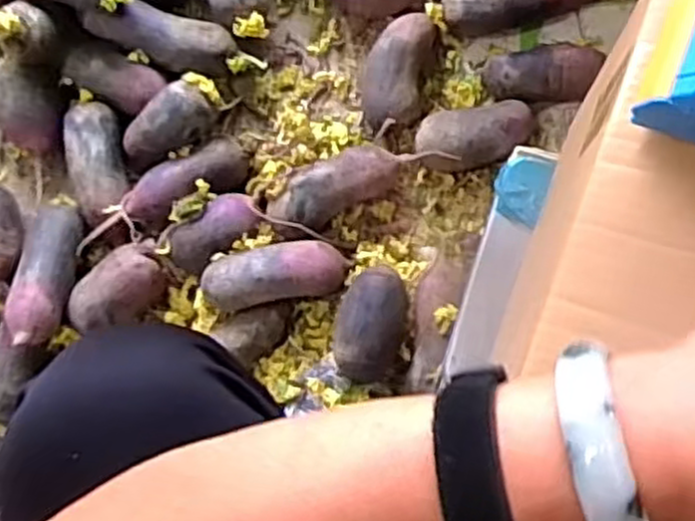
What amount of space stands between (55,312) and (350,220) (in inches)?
11.11

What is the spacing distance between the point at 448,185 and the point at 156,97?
296 millimetres

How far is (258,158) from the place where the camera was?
797mm

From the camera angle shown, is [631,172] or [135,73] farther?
[135,73]

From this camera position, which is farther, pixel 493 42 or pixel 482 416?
pixel 493 42

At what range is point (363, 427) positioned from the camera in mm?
252

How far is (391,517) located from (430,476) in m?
0.016

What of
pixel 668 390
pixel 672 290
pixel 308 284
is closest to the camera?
pixel 668 390

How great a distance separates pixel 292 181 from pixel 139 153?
16.6 centimetres

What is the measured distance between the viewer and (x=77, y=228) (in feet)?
2.639

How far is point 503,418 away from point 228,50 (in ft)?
2.087

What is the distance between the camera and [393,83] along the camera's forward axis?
2.492 ft

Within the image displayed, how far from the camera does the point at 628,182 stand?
341mm

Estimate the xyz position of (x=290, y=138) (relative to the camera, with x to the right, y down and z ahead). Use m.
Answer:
(-0.056, -0.128, 0.818)

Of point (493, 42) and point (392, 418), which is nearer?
point (392, 418)

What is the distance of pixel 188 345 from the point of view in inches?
16.94

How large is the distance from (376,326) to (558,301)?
378mm

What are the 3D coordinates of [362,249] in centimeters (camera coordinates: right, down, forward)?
(1.7, -1.2, 78.0)

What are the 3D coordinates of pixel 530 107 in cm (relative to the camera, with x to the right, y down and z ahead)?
(18.6, -15.6, 75.3)

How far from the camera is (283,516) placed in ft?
0.792

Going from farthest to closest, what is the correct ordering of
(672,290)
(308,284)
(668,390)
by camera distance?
(308,284) > (672,290) > (668,390)

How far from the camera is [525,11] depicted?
30.29 inches

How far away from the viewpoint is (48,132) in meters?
0.839
